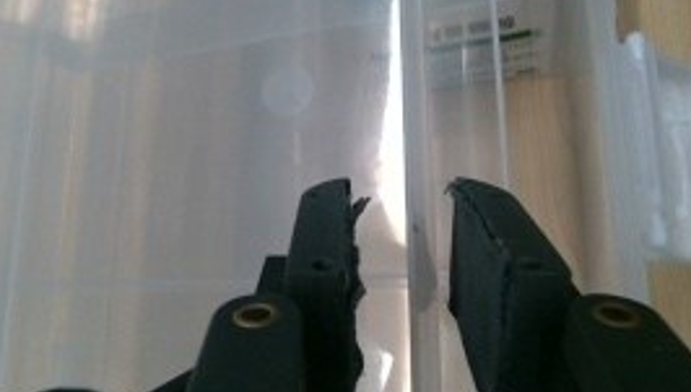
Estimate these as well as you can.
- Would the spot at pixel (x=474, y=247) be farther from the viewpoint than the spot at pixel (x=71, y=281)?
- no
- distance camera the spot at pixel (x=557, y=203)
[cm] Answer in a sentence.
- The camera is 25.4 centimeters from the spot at pixel (x=557, y=203).
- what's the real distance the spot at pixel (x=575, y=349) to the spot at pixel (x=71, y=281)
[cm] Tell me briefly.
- Straight line: 24.1 centimeters.
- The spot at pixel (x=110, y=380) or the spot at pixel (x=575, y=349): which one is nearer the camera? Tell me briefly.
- The spot at pixel (x=575, y=349).
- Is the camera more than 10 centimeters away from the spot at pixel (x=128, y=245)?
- yes
